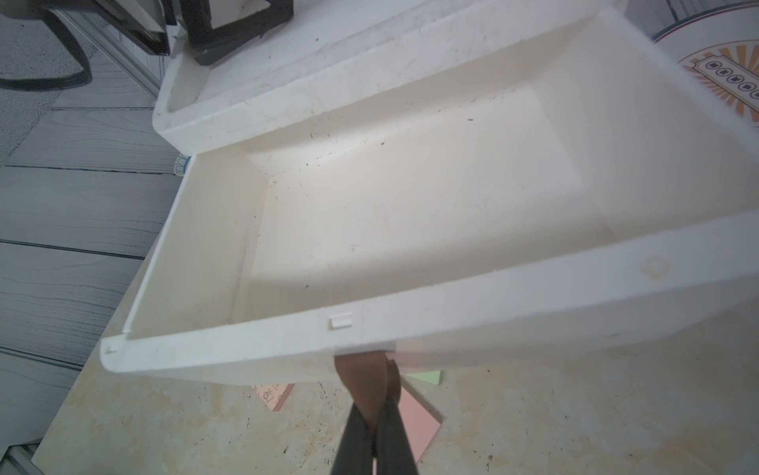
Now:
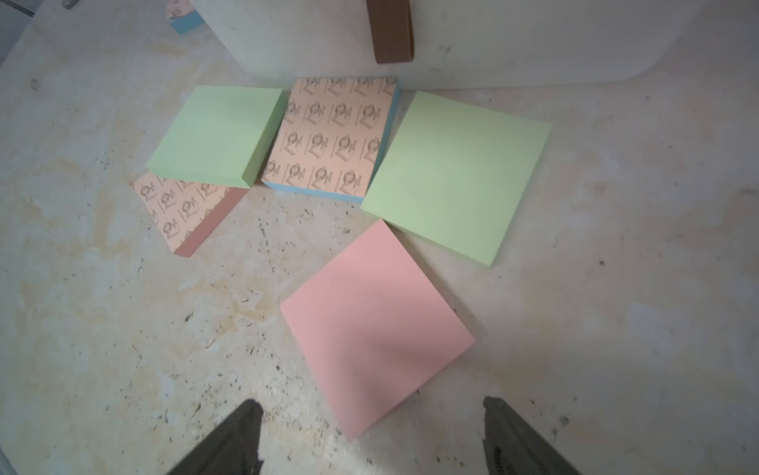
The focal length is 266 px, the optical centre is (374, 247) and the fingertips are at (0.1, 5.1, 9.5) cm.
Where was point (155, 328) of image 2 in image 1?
[265, 463]
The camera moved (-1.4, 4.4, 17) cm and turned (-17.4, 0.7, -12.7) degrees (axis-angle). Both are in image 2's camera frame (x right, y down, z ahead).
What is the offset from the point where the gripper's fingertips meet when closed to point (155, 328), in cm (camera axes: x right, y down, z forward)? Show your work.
Same point in image 1: (265, 463)
Lens distortion: small
With the camera's turn undone = (265, 463) rotated by (17.4, -0.7, 12.7) degrees = (248, 331)
Parallax in x = 248 - 155 = 93 px
Pixels from centre = 248 - 374 = -126 px
Depth = (focal length · move right - pixels from centre · move ahead) / parallax = (266 · (-1.4) - (-126) · 17) / 93 = (-372.4 - (-2142)) / 93 = 1769.6 / 93 = 19.0 cm
Right of the camera ≈ -15.7 cm
Down from the camera ≈ 5.3 cm
Offset = (right, down, depth) - fingertips = (-15.7, 5.3, 19.0) - (0.1, 5.1, 9.5) = (-15.8, 0.2, 9.5) cm
Is that point where the fingertips would close? no
